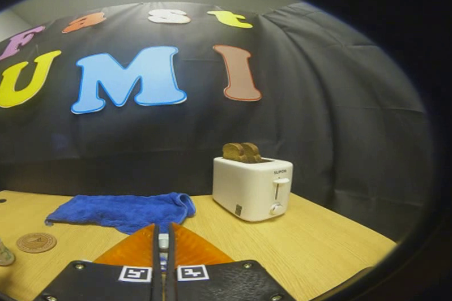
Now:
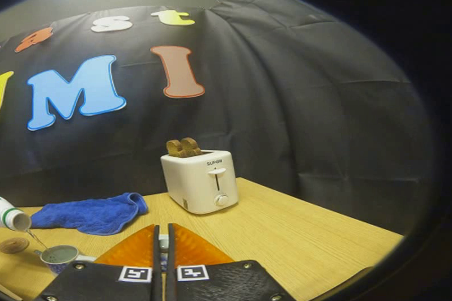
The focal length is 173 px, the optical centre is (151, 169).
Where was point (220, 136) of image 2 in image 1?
[269, 144]
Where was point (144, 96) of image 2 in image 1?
[204, 93]
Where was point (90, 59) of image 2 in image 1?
[150, 48]
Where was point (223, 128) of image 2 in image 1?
[273, 137]
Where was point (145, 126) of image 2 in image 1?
[203, 125]
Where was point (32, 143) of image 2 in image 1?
[73, 127]
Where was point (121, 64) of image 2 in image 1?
[182, 58]
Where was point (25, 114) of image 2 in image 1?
[70, 95]
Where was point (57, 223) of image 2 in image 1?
[92, 219]
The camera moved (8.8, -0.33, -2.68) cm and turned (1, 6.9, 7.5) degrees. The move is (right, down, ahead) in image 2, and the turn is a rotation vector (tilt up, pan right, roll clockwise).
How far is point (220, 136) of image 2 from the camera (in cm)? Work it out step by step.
Same point in image 1: (269, 144)
Lens distortion: too large to triangulate
Estimated depth ~ 51.7 cm
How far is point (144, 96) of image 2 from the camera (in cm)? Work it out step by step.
Same point in image 1: (204, 93)
Lens distortion: too large to triangulate
Estimated depth ~ 47.2 cm
